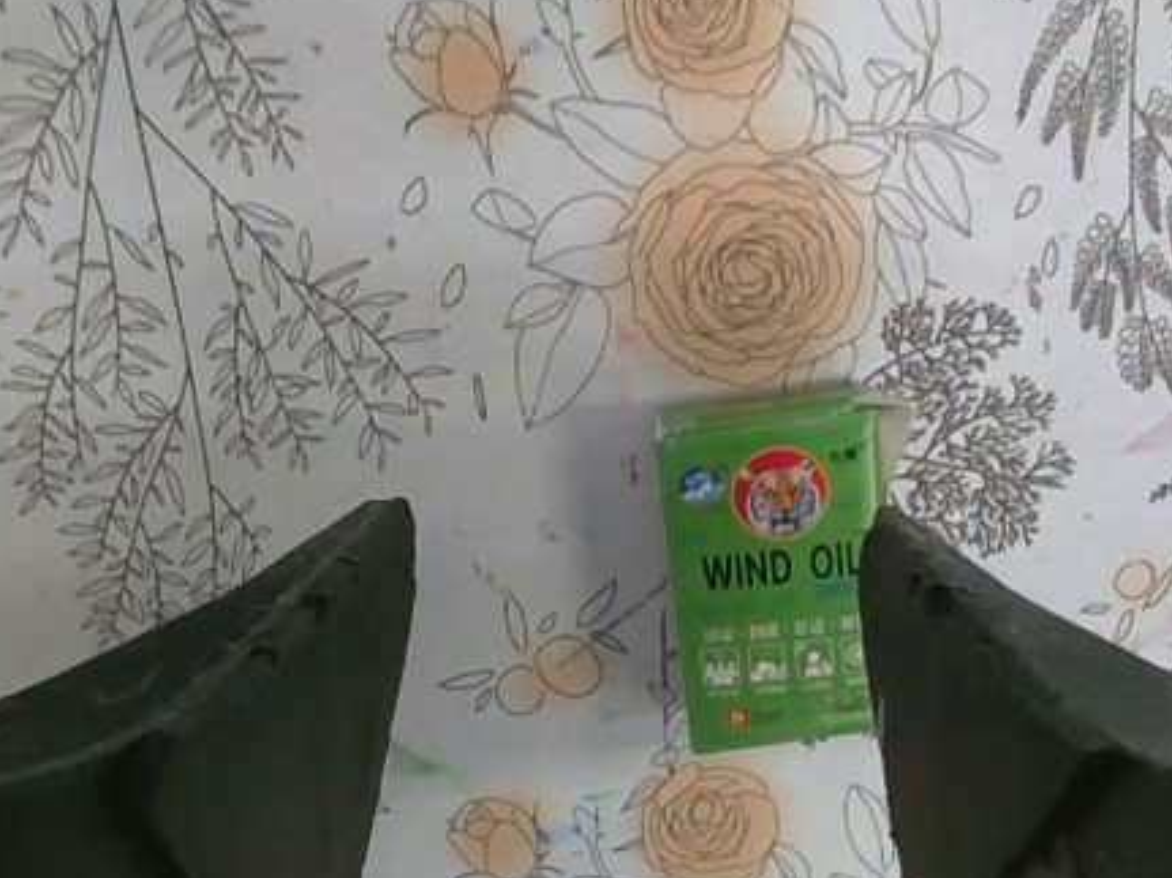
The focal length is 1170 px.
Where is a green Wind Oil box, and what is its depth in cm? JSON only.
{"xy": [773, 466], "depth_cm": 18.4}
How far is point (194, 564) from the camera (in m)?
0.20
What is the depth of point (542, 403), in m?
0.20
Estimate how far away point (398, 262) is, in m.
0.19
